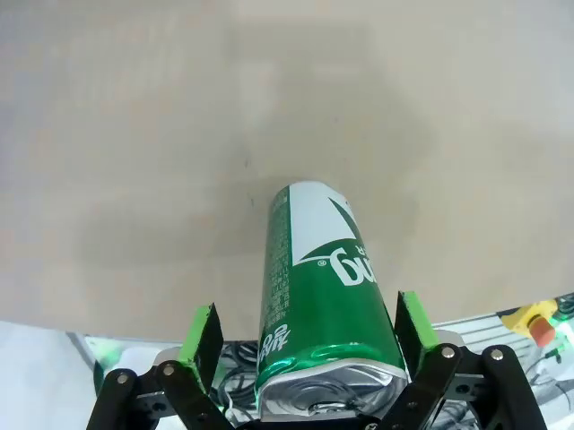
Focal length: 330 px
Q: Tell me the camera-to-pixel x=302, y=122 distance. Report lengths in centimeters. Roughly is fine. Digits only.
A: 18
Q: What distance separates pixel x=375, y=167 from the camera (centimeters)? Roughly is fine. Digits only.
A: 20
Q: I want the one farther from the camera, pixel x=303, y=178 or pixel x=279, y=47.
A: pixel x=303, y=178
